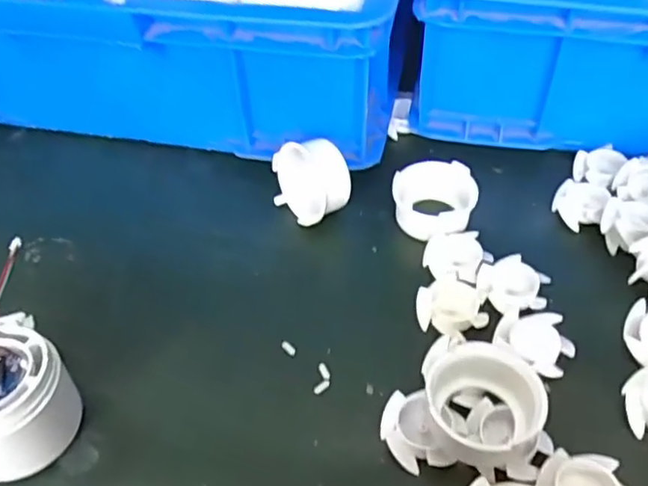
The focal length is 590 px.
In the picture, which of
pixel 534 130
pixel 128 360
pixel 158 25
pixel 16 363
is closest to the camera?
pixel 16 363

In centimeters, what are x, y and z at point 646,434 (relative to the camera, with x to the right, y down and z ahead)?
(16.1, 9.6, 29.3)

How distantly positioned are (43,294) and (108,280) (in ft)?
0.129

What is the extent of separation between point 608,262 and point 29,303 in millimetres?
360

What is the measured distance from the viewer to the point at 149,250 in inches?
15.59

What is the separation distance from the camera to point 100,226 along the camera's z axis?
413 mm

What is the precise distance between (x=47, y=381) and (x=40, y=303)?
10.7 cm

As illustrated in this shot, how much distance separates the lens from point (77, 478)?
0.944 ft

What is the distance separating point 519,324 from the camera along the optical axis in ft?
1.080

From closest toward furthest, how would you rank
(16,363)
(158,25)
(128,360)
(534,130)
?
(16,363) < (128,360) < (158,25) < (534,130)

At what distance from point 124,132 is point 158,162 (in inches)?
1.66

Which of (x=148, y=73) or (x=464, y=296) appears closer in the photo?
(x=464, y=296)

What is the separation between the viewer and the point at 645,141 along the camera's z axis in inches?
16.79

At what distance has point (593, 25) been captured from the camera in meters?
0.358

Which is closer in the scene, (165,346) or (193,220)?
(165,346)

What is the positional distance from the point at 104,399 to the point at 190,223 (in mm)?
137

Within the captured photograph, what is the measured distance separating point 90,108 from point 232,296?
8.26 inches

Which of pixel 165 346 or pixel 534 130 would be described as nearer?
pixel 165 346

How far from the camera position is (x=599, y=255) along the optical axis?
0.375 m

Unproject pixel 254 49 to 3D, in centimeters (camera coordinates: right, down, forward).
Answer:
(-4.4, -12.4, 38.0)

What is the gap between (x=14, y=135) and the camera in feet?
1.605

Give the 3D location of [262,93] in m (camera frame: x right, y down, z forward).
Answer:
(-0.042, -0.103, 0.410)
